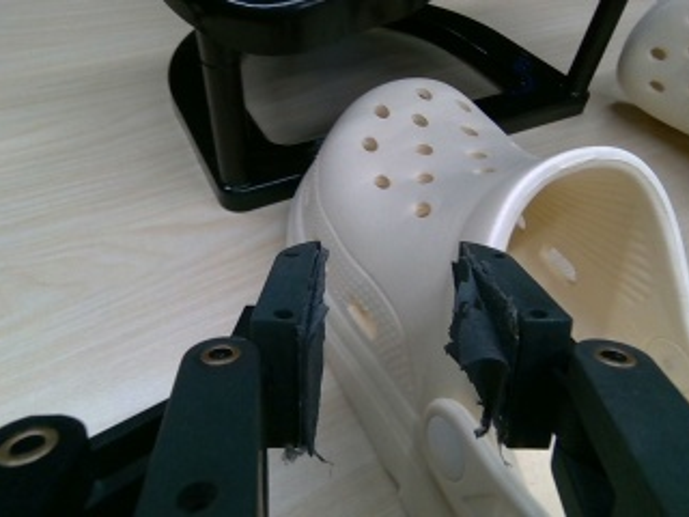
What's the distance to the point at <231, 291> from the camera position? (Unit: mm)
Looks like 214 mm.

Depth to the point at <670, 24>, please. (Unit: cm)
About 28.3 cm from the camera.

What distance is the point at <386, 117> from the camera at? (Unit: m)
I'd estimate 0.202 m.

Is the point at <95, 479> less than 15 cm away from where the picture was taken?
Yes.

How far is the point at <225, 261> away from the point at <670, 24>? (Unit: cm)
It comes to 30.2 cm.

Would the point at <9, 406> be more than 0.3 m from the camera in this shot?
No.

